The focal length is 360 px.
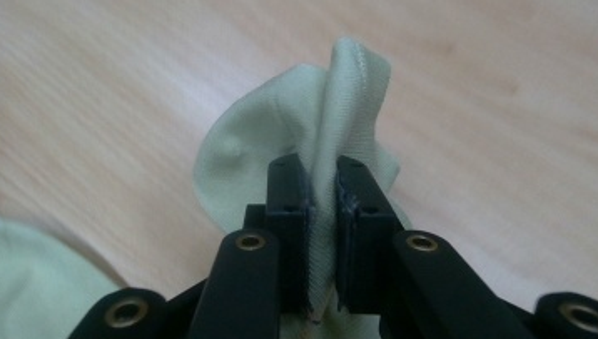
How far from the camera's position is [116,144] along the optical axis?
173mm

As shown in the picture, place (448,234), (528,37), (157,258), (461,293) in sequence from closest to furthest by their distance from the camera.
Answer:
(461,293), (157,258), (448,234), (528,37)

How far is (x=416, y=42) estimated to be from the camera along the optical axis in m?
0.222

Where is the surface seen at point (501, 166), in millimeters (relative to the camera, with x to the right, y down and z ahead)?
(104, -2, 193)

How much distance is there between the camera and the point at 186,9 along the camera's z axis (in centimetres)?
21.4

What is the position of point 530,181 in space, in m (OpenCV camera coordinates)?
(0.118, 0.006, 0.191)

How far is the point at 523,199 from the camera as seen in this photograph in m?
0.186

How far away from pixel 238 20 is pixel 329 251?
17.0cm

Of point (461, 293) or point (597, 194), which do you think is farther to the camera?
point (597, 194)

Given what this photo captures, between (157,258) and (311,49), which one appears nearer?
(157,258)

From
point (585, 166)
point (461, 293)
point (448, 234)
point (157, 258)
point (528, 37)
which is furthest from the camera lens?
point (528, 37)

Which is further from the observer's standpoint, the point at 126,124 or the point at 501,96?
the point at 501,96

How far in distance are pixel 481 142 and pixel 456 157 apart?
0.060 ft

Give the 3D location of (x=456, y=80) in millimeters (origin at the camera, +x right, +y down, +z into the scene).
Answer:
(90, -51, 213)

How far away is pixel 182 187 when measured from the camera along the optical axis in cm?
16.8

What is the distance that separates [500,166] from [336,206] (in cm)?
13.7

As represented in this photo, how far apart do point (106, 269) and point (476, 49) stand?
234mm

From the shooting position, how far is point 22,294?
140mm

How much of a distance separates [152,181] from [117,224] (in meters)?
0.025

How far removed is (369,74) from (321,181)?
36 millimetres

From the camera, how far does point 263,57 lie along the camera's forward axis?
205 millimetres

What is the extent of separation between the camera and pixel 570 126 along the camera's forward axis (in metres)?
0.209

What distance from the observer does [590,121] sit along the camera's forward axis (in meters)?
0.212
